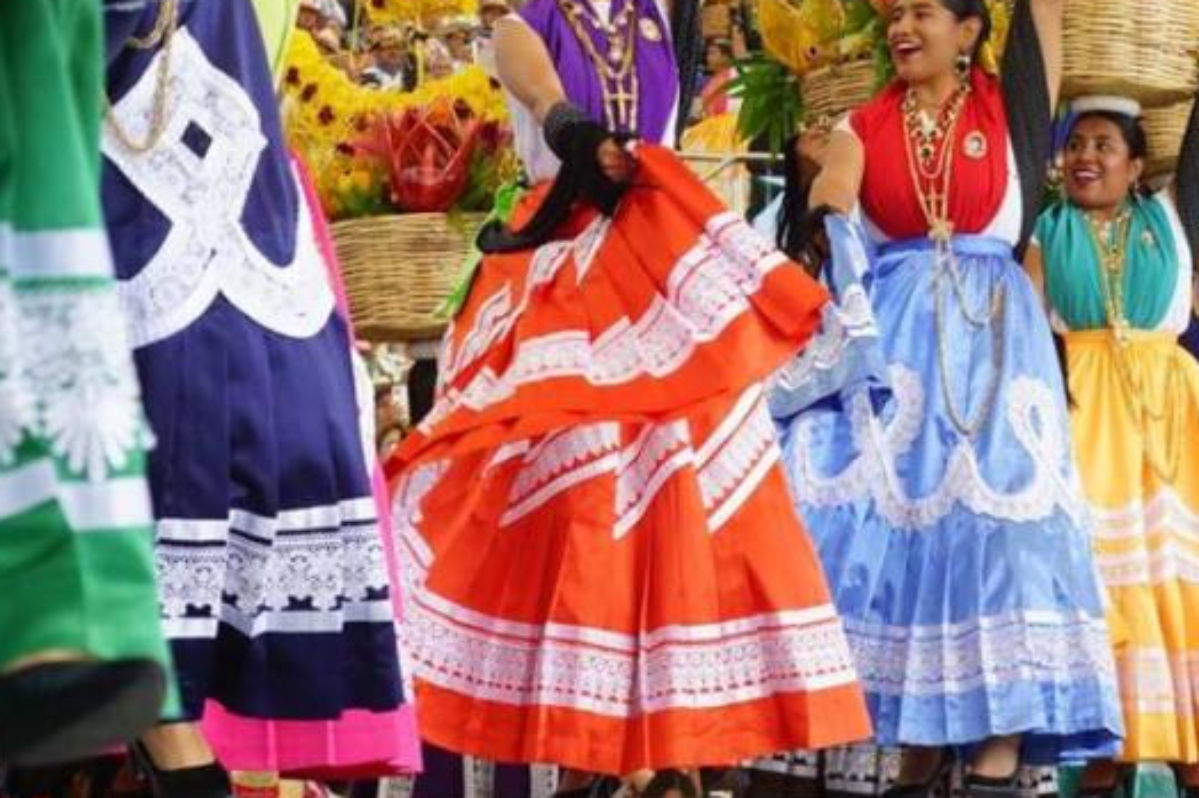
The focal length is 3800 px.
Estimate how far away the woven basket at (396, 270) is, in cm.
797.3
